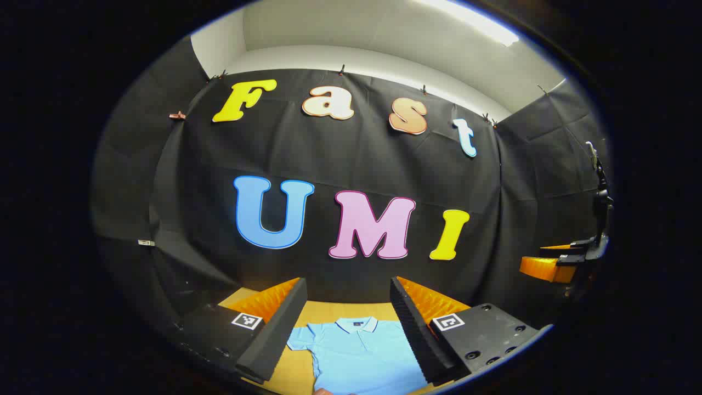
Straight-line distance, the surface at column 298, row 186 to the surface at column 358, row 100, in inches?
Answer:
roughly 22.3 inches
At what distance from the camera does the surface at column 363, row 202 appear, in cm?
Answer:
Roughly 69.2 centimetres from the viewpoint.
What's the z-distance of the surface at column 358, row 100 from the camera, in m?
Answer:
0.742 metres.
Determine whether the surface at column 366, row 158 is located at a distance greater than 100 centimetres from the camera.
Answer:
No
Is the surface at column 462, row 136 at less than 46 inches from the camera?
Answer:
Yes
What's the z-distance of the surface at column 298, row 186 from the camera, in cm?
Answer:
Roughly 65.5 centimetres from the viewpoint.
